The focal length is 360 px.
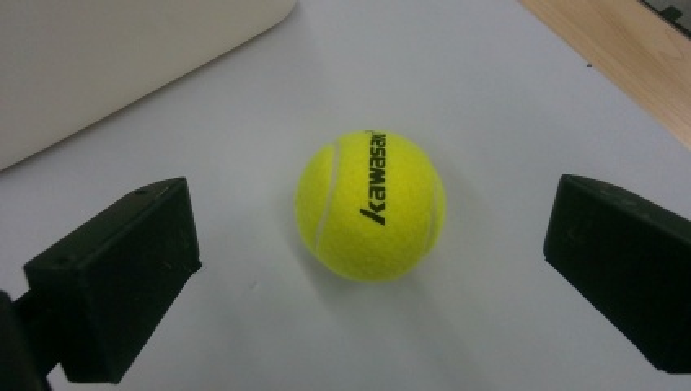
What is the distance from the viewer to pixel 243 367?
0.559 ft

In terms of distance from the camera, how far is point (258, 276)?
0.18 m

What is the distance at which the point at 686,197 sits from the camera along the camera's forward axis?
0.655ft

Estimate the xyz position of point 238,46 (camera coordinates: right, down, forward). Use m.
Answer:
(-0.071, -0.100, 0.237)

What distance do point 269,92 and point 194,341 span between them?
150mm

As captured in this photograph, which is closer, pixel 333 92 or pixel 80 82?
pixel 80 82

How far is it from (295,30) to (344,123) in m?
0.08

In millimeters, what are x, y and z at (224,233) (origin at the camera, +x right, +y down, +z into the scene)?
(-66, 21, 193)

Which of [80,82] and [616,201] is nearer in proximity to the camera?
[616,201]

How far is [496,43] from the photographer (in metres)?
0.24

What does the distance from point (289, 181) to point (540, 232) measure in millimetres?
142

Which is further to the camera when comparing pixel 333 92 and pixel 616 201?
pixel 333 92

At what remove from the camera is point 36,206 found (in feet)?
0.65

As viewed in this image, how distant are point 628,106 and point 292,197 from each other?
216 mm

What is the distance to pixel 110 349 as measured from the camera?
2.37 inches

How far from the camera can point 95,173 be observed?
0.676 feet

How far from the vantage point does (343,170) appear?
13.8 centimetres
